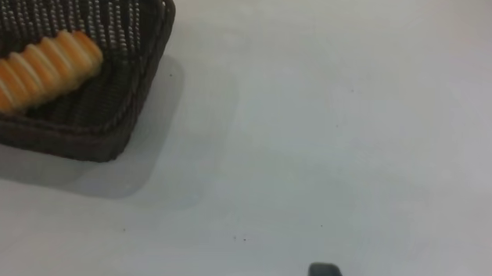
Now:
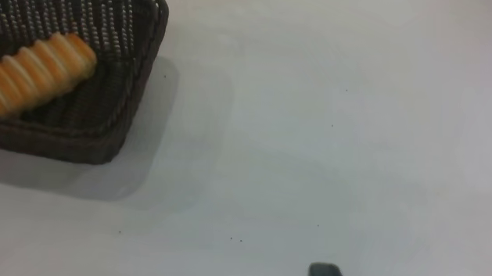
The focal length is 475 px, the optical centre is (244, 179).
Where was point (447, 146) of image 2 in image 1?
[452, 149]
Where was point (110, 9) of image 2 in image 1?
[117, 7]
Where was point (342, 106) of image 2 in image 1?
[347, 107]
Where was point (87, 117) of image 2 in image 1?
[92, 115]
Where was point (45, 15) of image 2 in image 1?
[52, 12]
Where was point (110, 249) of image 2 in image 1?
[114, 246]
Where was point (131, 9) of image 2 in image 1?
[137, 8]
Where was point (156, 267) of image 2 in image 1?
[159, 266]
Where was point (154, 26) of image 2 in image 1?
[161, 24]
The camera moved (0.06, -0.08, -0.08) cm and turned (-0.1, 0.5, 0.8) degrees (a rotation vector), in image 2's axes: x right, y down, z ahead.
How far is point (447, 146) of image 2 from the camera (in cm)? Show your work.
Match in image 1: (452, 149)
Lens distortion: small
Corrected for the turn = (452, 149) rotated by (0.1, -0.5, -0.8) degrees = (447, 145)
Parallax in y = 145 - 146 = -1 px, too small to triangulate
Depth by eye ≈ 53.0 cm
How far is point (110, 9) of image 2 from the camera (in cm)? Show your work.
Match in image 1: (117, 7)
Lens distortion: small
Corrected for the turn = (117, 7) rotated by (0.1, -0.5, -0.8) degrees = (110, 7)
Parallax in y = 7 - 9 = -2 px, too small to triangulate
Depth by eye ≈ 51.2 cm
